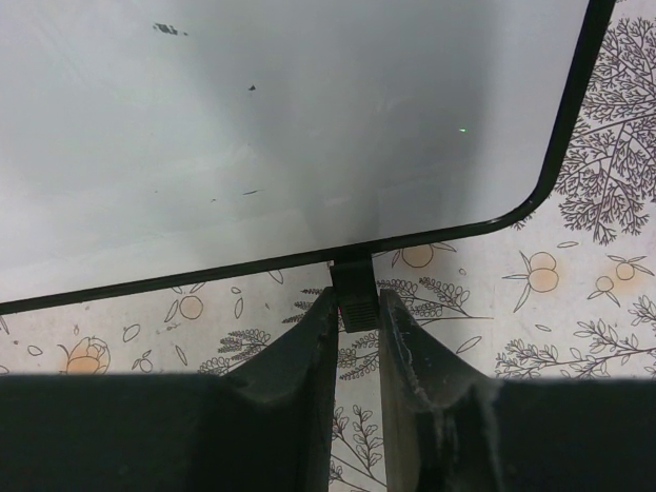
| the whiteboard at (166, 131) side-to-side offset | 4 centimetres to the left |
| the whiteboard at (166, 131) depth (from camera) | 10 centimetres |
